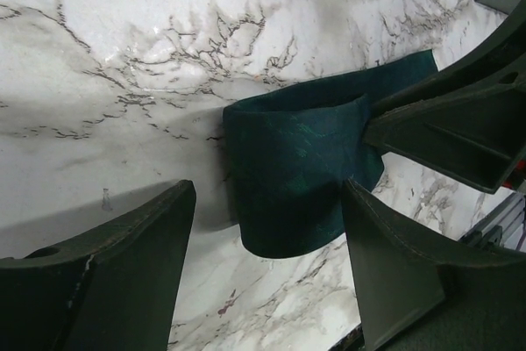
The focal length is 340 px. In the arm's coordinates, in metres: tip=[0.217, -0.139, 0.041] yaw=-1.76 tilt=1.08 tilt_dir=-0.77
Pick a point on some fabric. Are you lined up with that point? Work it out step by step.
Fabric: pixel (294, 145)
Going straight down, the gripper lands at: (267, 188)
Gap right in the image ≈ 0.006 m
Gap up in the image ≈ 0.018 m
Image right, in the arm's axes = (cos(yaw), sin(yaw)) = (cos(-1.76), sin(-1.76)) = (-0.188, -0.982)
Image up, in the arm's axes = (-sin(yaw), cos(yaw)) = (0.982, -0.188)
Move = gap right × image right + gap up × image up = 0.006 × (-0.188, -0.982) + 0.018 × (0.982, -0.188) = (0.017, -0.009) m
Target = tip + move = (0.217, -0.139) + (0.017, -0.009) = (0.234, -0.148) m
Distance to move = √(0.017² + (-0.009)²) = 0.019 m
Lined up (within 0.02 m)? 0.019 < 0.02, so yes
